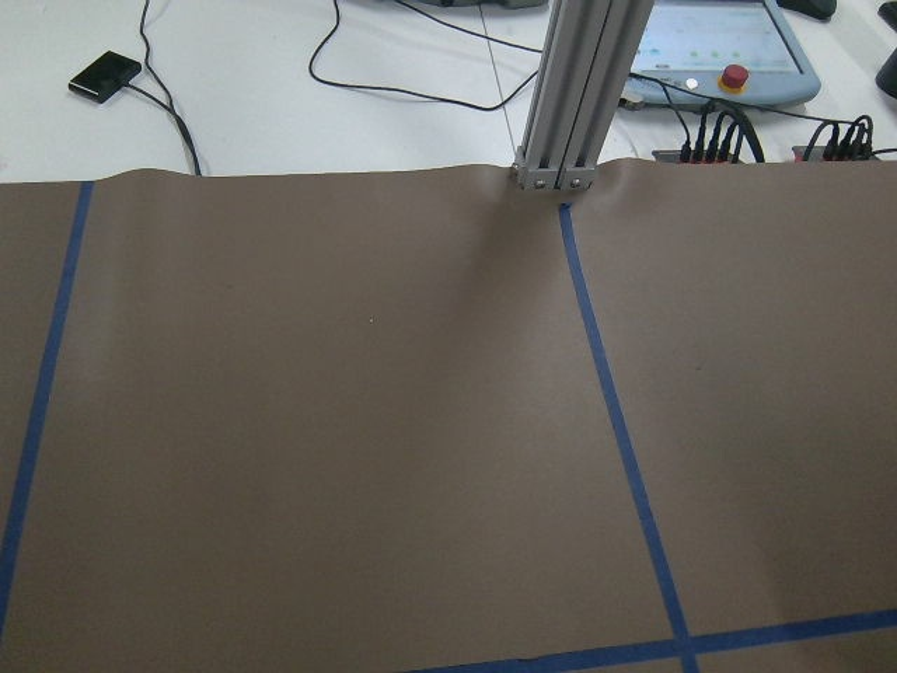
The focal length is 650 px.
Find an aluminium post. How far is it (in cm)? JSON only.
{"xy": [568, 98], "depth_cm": 49.5}
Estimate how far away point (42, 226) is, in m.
0.52
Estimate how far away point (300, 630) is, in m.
0.38
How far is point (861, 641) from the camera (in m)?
0.40
